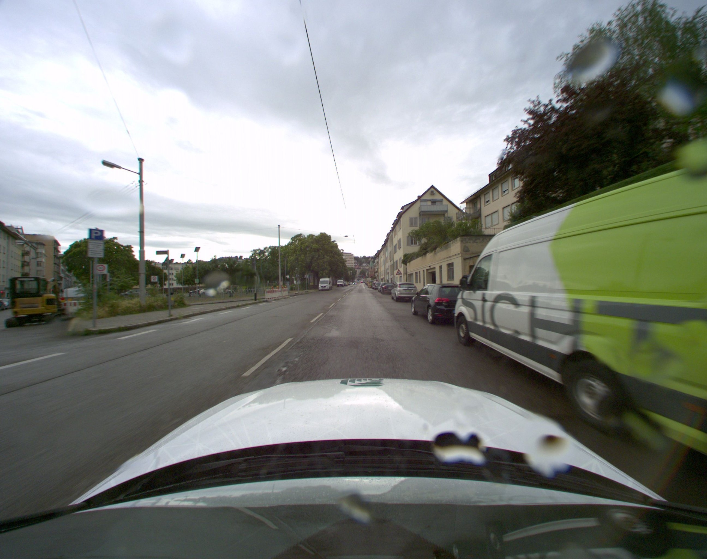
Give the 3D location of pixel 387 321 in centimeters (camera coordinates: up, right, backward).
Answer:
(-162, 110, -1006)

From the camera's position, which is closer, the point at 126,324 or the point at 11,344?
the point at 11,344

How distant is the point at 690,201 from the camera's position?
2054mm

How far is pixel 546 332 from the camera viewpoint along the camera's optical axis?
11.4 ft

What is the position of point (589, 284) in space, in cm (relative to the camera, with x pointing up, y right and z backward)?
(-7, 251, -288)

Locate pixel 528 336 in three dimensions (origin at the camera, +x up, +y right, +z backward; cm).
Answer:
(-84, 247, -384)

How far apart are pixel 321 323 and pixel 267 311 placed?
6.28 metres

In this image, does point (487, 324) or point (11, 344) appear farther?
point (11, 344)

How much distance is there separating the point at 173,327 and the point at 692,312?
484 inches

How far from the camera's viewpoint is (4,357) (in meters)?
6.34

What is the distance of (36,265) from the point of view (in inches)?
3024

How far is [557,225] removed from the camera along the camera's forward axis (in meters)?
3.45

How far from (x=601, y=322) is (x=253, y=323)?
9.77 m

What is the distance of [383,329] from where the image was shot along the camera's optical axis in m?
8.16

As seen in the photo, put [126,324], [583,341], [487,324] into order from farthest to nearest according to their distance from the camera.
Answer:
[126,324]
[487,324]
[583,341]

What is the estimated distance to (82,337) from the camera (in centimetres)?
865

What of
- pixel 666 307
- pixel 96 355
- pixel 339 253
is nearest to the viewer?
pixel 666 307

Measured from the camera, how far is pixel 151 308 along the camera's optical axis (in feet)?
56.3

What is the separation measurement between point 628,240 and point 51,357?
10.4 m

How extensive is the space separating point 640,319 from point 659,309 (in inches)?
7.0

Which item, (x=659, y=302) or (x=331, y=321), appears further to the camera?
(x=331, y=321)

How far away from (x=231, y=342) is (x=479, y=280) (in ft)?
20.7

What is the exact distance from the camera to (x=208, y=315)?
13593 mm
